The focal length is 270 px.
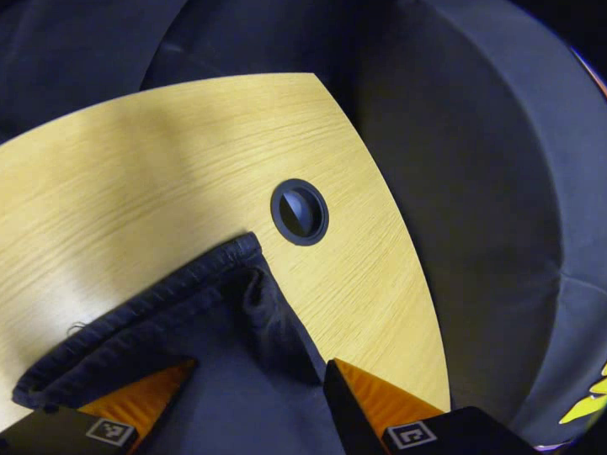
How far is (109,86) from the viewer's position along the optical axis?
0.31 metres

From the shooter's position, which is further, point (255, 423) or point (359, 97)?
point (359, 97)

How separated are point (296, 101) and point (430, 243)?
248 mm

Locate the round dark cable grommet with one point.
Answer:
(299, 212)

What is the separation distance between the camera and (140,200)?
0.461 ft

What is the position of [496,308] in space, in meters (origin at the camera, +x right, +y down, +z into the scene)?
(0.259, 0.107, 0.273)

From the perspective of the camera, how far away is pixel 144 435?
0.05 metres

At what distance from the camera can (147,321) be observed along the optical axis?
0.376ft

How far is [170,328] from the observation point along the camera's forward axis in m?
0.12

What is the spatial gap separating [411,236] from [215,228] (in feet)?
0.87

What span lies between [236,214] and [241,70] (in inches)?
12.60

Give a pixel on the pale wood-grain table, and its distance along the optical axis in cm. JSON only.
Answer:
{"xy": [72, 203], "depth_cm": 11.2}

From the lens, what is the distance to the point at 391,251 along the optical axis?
303 mm

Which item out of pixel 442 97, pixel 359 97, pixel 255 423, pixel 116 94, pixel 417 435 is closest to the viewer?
pixel 417 435

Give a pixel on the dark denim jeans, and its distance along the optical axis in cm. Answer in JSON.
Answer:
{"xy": [207, 330], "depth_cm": 13.6}

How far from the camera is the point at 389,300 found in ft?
0.93

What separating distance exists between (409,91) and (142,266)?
0.29 m

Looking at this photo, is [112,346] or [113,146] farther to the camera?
[113,146]

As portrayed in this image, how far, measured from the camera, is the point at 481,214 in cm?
24.7

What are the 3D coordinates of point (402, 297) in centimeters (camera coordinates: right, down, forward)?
(12.4, 9.3, 30.5)
